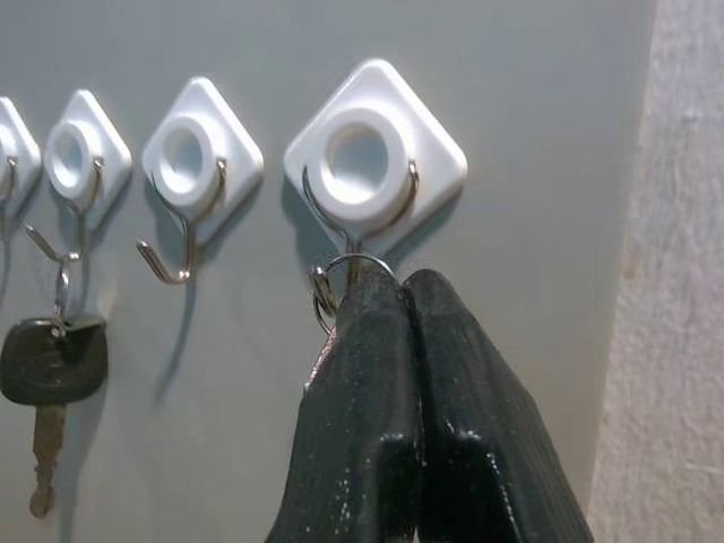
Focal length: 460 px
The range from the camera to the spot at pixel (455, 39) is 4 inches.
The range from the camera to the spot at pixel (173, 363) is 7 inches.
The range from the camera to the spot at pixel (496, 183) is 4 inches.
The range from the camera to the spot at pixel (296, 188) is 5 inches.
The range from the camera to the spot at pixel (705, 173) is 4 inches.
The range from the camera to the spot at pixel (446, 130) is 4 inches.
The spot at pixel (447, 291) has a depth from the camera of 4 inches.
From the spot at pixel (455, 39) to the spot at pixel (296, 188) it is 2 inches.
